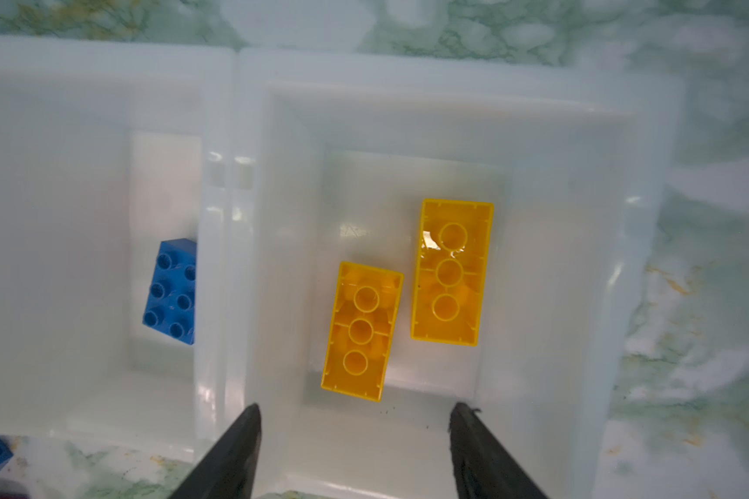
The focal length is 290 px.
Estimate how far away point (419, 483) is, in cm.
13.9
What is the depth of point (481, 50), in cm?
14.8
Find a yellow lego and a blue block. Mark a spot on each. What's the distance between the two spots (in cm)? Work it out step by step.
Yellow lego: at (367, 300), depth ≈ 14.6 cm
Blue block: at (170, 309), depth ≈ 16.3 cm
Gap in the image plane ≈ 11.0 cm
Depth gap = 16.3 - 14.6 = 1.7 cm
Total distance = √(gap in the image plane² + depth gap²) = √(11.0² + 1.7²) = 11.1 cm
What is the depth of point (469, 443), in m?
0.08
